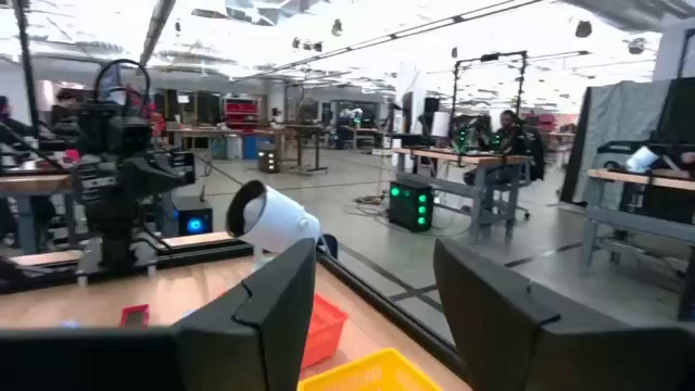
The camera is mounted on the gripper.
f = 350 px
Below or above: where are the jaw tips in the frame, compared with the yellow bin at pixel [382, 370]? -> Above.
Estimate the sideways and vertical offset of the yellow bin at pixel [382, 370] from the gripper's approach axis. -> 2.7 centimetres to the right; 24.2 centimetres down.
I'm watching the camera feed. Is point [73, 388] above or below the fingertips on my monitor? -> Below.
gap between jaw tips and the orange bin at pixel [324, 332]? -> 34.8 centimetres.
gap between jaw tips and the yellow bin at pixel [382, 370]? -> 30.2 centimetres.
